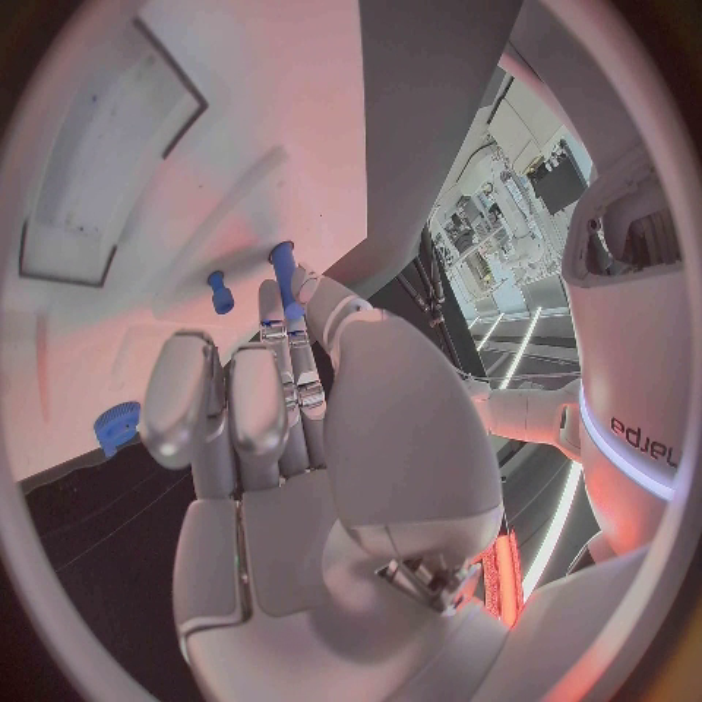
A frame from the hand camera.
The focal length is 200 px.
### What's the distance from my viewpoint to the spot at pixel (186,214), in centimeters?
6.4 centimeters.

### How far back from the lens is the spot at pixel (313,132), in centimeters?
7.6 centimeters.

### What is the distance between the camera and the spot at pixel (401,145), in centimeters?
12.0 centimeters.

